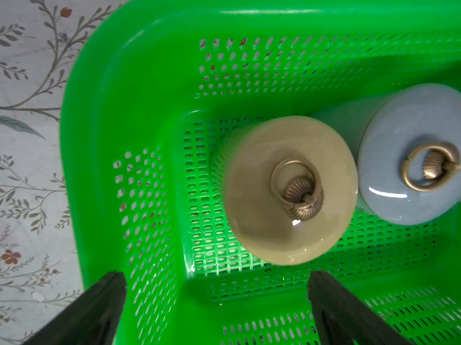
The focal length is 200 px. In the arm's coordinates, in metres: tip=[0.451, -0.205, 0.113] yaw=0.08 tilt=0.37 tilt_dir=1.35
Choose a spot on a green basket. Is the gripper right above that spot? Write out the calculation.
Green basket: at (204, 60)
Going straight down, the gripper lands at: (210, 209)
Offset right in the image ~ -0.006 m
Offset up in the image ~ 0.105 m
Image right, in the arm's axes = (cos(yaw), sin(yaw)) = (cos(0.08), sin(0.08)) = (0.997, 0.080)
Image up, in the arm's axes = (-sin(yaw), cos(yaw)) = (-0.080, 0.997)
Move = offset right * image right + offset up * image up = -0.006 * (0.997, 0.080) + 0.105 * (-0.080, 0.997) = (-0.014, 0.104) m
Goal = tip + move = (0.451, -0.205) + (-0.014, 0.104) = (0.437, -0.101) m
Distance to move = sqrt((-0.014)**2 + 0.104**2) = 0.105 m
Lined up (within 0.02 m)? 0.105 >= 0.02, so no
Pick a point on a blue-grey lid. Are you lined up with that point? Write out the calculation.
Blue-grey lid: at (428, 114)
Going straight down, the gripper lands at: (210, 209)
Offset right in the image ~ 0.112 m
Offset up in the image ~ 0.074 m
Image right, in the arm's axes = (cos(yaw), sin(yaw)) = (cos(0.08), sin(0.08)) = (0.997, 0.080)
Image up, in the arm's axes = (-sin(yaw), cos(yaw)) = (-0.080, 0.997)
Move = offset right * image right + offset up * image up = 0.112 * (0.997, 0.080) + 0.074 * (-0.080, 0.997) = (0.106, 0.083) m
Goal = tip + move = (0.451, -0.205) + (0.106, 0.083) = (0.557, -0.122) m
Distance to move = sqrt(0.106**2 + 0.083**2) = 0.135 m
Lined up (within 0.02 m)? 0.135 >= 0.02, so no
